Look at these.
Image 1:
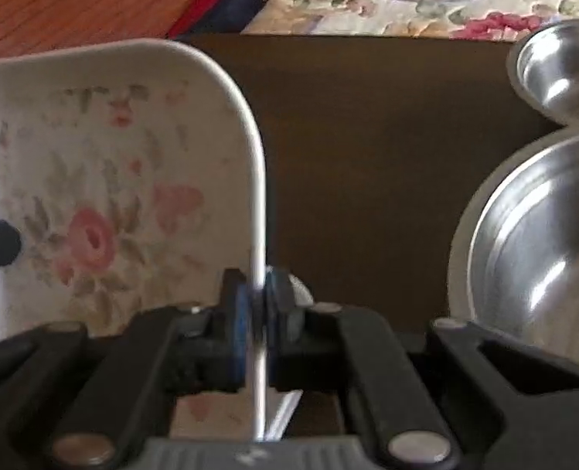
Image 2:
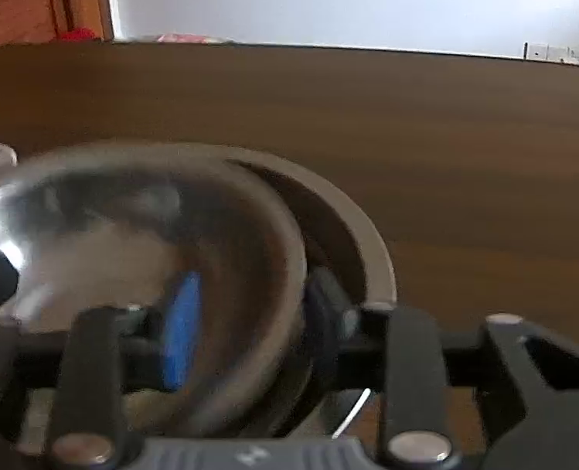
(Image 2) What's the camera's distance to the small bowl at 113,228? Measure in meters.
0.182
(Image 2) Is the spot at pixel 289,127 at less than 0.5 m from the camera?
yes
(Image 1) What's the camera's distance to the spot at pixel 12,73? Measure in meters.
0.171
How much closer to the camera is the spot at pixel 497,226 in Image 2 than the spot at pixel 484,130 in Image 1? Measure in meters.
0.061
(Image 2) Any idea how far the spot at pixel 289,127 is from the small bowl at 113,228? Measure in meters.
0.202
